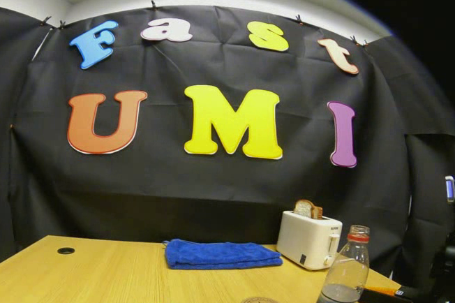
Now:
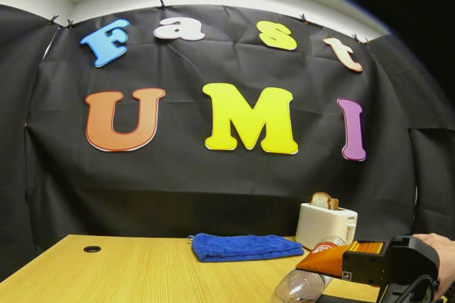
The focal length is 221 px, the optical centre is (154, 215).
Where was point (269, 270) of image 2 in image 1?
[240, 280]
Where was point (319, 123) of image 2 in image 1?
[307, 127]
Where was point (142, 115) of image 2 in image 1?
[122, 118]
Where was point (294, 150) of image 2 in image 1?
[278, 155]
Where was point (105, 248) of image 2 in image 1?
[78, 251]
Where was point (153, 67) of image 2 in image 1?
[138, 69]
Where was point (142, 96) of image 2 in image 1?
[124, 98]
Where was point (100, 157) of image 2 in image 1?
[80, 159]
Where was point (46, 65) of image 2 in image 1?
[35, 67]
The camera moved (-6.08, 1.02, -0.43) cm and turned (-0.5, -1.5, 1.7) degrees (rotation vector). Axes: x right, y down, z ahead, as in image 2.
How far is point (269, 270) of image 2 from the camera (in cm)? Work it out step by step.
Match in image 1: (240, 280)
Lens distortion: too large to triangulate
Depth by eye ≈ 47.2 cm
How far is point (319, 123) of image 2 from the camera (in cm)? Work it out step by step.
Match in image 1: (307, 127)
Lens distortion: too large to triangulate
Depth by eye ≈ 59.0 cm
